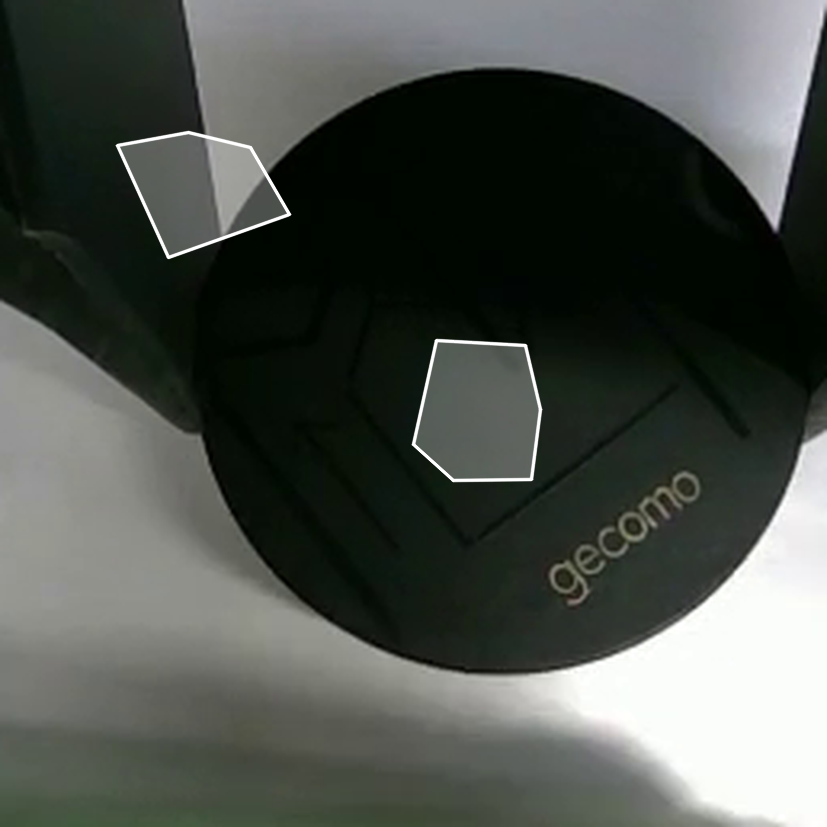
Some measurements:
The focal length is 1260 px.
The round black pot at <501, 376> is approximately 5.8 centimetres in width.
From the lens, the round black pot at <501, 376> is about 12.0 centimetres away.
